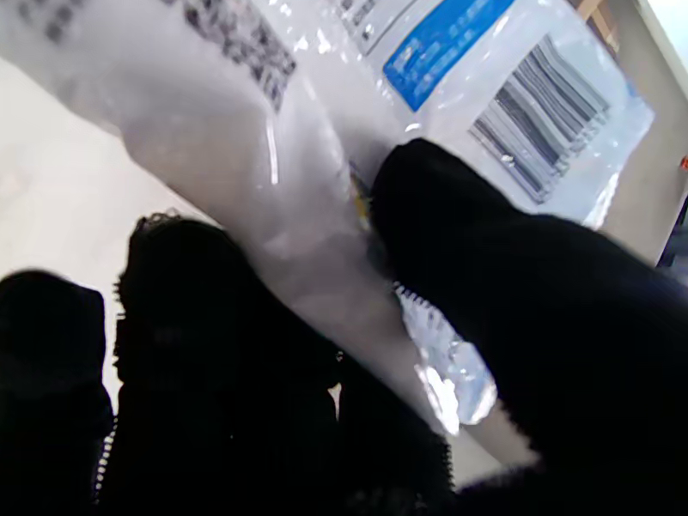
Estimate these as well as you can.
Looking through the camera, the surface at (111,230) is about 537 mm away.
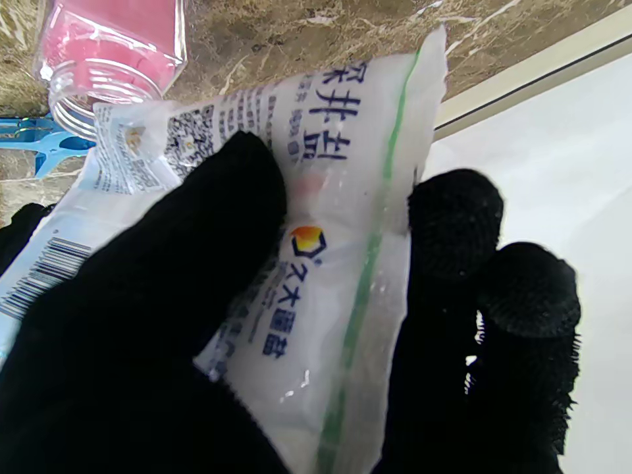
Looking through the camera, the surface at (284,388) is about 80 mm away.
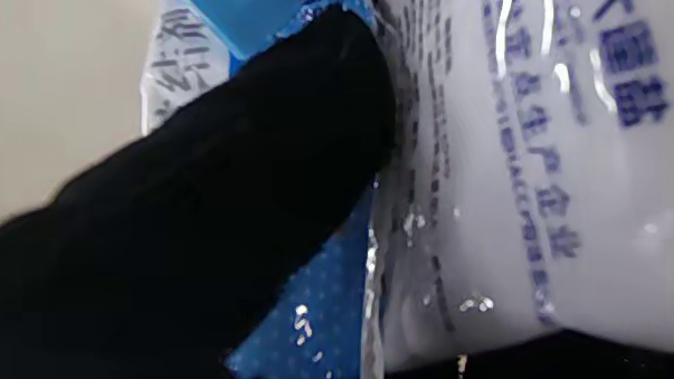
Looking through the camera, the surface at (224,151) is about 72 mm away.
